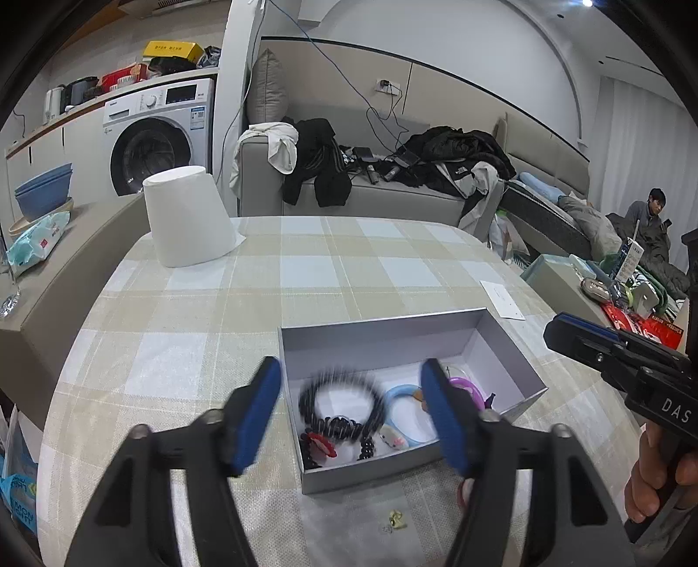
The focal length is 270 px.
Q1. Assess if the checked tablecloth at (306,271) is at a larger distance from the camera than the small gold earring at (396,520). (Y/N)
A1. Y.

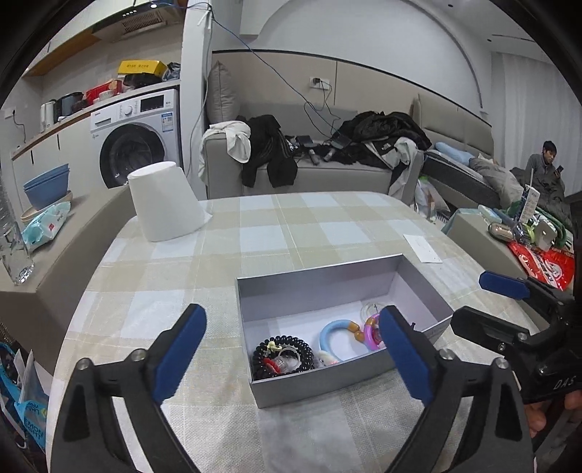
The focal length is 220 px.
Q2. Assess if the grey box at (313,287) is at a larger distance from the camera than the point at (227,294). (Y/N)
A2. N.

